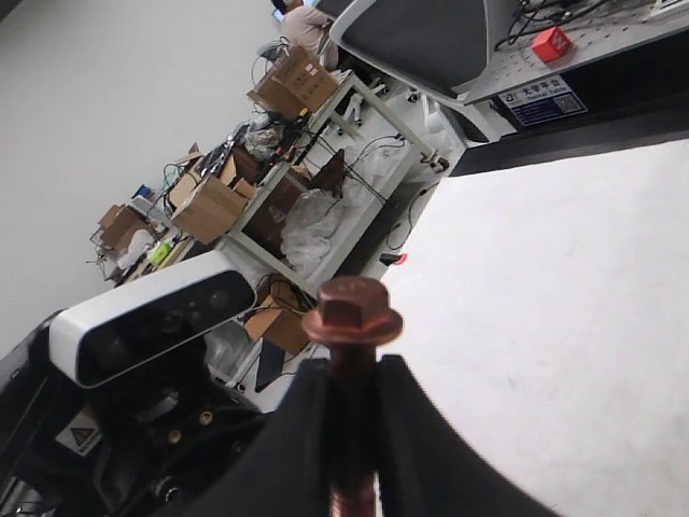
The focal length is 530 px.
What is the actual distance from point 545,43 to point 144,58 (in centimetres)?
337.2

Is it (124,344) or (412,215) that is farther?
(412,215)

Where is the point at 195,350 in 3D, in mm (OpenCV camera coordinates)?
(-70, 52, 238)

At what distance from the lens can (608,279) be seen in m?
0.479

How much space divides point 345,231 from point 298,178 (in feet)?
1.661

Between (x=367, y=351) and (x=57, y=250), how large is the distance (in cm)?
376.0

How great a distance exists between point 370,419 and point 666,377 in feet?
1.194

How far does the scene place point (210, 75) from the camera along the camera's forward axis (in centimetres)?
366.4

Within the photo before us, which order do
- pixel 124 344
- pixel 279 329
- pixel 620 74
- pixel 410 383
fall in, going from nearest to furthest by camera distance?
pixel 410 383 → pixel 124 344 → pixel 620 74 → pixel 279 329

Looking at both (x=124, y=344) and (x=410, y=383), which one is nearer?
(x=410, y=383)

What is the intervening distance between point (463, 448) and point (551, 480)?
0.382 m

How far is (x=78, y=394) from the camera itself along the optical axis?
22.5 cm

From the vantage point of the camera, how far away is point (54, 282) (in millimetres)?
3373

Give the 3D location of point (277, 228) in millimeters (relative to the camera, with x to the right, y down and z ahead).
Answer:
(-390, -36, 2809)

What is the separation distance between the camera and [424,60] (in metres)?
1.308

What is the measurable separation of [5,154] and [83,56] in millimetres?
778

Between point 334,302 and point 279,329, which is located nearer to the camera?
point 334,302

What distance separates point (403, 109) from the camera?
3.482m

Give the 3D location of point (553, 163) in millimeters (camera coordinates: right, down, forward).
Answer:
(253, -90, 658)

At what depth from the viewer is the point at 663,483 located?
34.1cm

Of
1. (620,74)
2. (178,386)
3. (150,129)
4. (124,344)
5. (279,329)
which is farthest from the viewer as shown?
(150,129)

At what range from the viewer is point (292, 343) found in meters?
2.522

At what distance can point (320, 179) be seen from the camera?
9.515 ft
